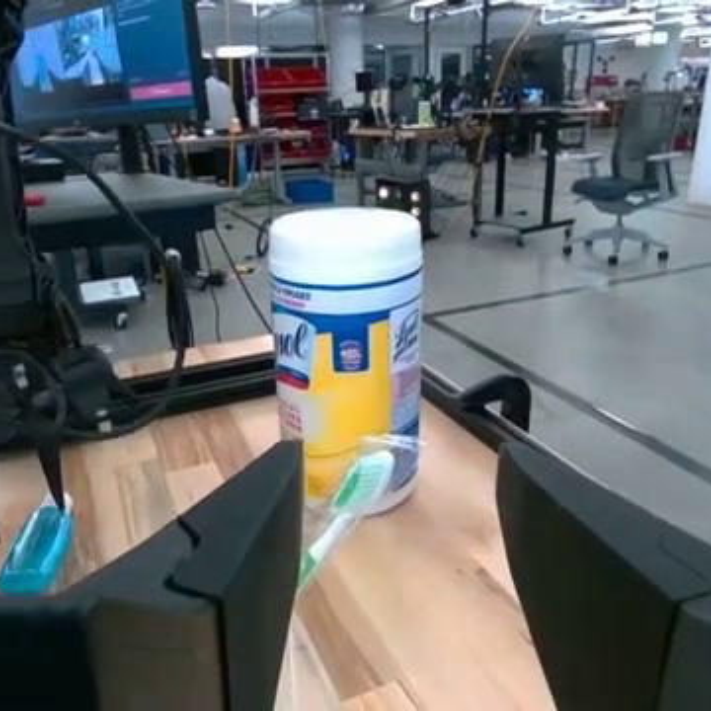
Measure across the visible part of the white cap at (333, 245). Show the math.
Physical size: about 10.0 cm
Edge pixels: (271, 245), (421, 245)
Apparent size = 421 - 271 = 150 px
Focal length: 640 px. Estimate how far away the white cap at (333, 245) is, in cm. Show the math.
Depth = focal length * physical size / apparent size = 640 * 10.0 / 150 = 42.7 cm
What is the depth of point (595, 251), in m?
4.755
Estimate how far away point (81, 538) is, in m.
0.467
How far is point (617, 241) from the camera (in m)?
4.650
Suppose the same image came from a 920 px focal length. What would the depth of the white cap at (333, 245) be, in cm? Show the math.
Depth = focal length * physical size / apparent size = 920 * 10.0 / 150 = 61.3 cm
